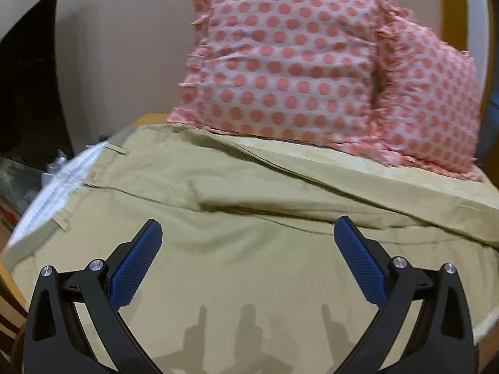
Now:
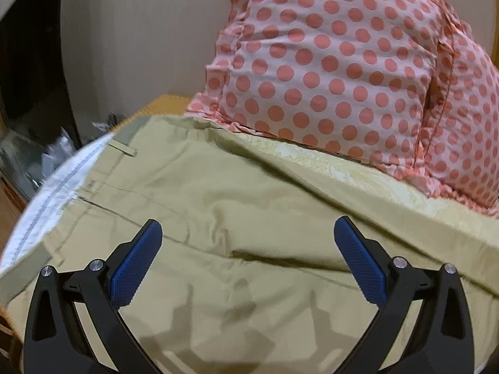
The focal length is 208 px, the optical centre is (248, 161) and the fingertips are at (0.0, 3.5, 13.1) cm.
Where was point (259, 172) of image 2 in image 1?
[225, 156]
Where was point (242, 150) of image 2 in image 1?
[210, 142]
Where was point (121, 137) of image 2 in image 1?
[115, 142]
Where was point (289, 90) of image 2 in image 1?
[243, 93]
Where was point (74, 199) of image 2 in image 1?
[78, 188]
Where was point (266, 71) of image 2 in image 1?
[225, 81]
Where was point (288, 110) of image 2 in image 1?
[245, 109]
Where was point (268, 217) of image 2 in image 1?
[236, 186]
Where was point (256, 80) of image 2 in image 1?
[218, 89]
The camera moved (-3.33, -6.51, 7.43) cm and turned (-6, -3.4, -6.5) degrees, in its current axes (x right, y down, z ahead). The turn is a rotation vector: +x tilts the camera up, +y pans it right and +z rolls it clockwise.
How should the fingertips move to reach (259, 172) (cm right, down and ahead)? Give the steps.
Match in image 1: (225, 156)
Lens distortion: small
With the camera's turn undone = (225, 156) rotated by (6, 3.4, 6.5) degrees = (239, 132)
Shift in y = 132 - 172 = -40 px
Pixels from centre = 132 - 161 = -29 px
Depth = (focal length * move down - pixels from centre * move ahead) / shift = (208 * (-6.51) - (-29) * 7.43) / (-40) = (-1354.08 - (-215.47)) / (-40) = -1138.61 / (-40) = 28.5 cm
Right of the camera = (x - centre x) * depth / focal length = (259 - 248) * 28.5 / 208 = 1.5 cm
Down from the camera = (y - centre y) * depth / focal length = (172 - 161) * 28.5 / 208 = 1.5 cm
Offset = (right, down, depth) - fingertips = (1.5, 1.5, 28.5) - (0.0, 3.5, 13.1) = (1.5, -2.0, 15.4) cm
Between the fingers? no
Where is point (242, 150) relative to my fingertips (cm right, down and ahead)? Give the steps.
Match in image 1: (210, 142)
Lens distortion: small
With the camera's turn undone = (210, 142) rotated by (6, 3.4, 6.5) degrees = (226, 117)
Shift in y = 117 - 150 = -33 px
Pixels from centre = 117 - 161 = -44 px
Depth = (focal length * move down - pixels from centre * move ahead) / shift = (208 * (-6.51) - (-44) * 7.43) / (-33) = (-1354.08 - (-326.92)) / (-33) = -1027.16 / (-33) = 31.1 cm
Right of the camera = (x - centre x) * depth / focal length = (242 - 248) * 31.1 / 208 = -0.9 cm
Down from the camera = (y - centre y) * depth / focal length = (150 - 161) * 31.1 / 208 = -1.6 cm
Offset = (right, down, depth) - fingertips = (-0.9, -1.6, 31.1) - (0.0, 3.5, 13.1) = (-0.9, -5.1, 18.0) cm
Between the fingers? no
